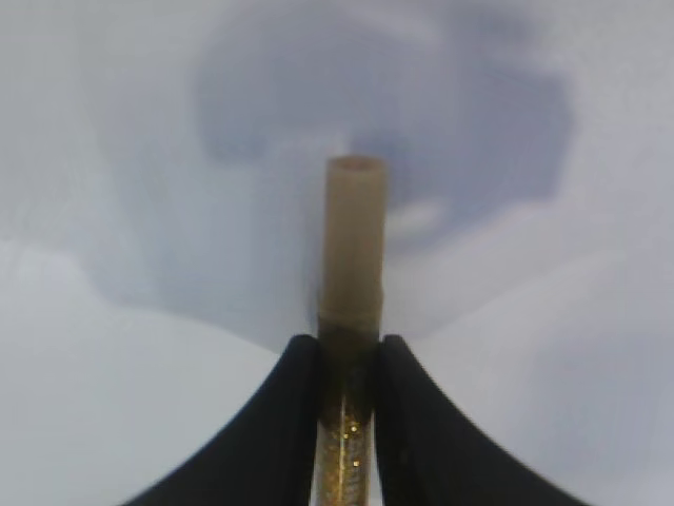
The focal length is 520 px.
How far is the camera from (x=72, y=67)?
0.303 feet

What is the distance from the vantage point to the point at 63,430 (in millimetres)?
139

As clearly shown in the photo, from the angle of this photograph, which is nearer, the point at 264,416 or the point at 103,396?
the point at 264,416

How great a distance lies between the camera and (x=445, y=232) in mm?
115

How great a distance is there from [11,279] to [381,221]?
8.1 cm

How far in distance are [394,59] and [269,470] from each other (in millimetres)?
71

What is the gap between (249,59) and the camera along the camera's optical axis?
9.3 centimetres

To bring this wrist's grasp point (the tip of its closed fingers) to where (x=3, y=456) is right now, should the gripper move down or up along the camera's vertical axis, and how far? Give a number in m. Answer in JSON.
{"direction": "down", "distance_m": 0.028}

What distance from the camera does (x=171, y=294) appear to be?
0.119 metres

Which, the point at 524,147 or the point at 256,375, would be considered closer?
the point at 524,147

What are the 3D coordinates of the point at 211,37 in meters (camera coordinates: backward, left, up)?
(-0.091, 0.022, 0.035)

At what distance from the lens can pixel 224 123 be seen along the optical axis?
0.325 feet

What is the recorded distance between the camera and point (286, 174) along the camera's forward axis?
0.105 m

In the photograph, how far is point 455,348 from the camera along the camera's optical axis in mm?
133

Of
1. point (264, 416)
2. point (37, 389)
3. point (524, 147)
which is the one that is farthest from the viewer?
point (37, 389)

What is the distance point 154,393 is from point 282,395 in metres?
0.059

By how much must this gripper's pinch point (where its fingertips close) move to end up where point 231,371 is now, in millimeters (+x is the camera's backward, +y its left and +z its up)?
(-11, 29, -2)

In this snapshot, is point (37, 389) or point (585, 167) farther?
point (37, 389)

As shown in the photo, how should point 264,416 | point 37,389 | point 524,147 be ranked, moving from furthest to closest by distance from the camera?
point 37,389
point 524,147
point 264,416

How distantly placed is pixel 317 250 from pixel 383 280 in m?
0.017

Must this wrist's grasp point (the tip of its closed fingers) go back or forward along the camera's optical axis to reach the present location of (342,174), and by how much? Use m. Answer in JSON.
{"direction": "back", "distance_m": 0.021}

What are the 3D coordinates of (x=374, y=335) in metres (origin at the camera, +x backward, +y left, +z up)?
(-0.111, -0.008, -0.021)

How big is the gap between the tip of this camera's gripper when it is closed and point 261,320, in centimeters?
2.4

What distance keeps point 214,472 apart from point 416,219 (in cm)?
6.5

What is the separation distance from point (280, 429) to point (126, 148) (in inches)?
2.36

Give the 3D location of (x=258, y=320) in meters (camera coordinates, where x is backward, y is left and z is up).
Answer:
(-0.124, 0.019, -0.020)

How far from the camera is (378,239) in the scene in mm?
106
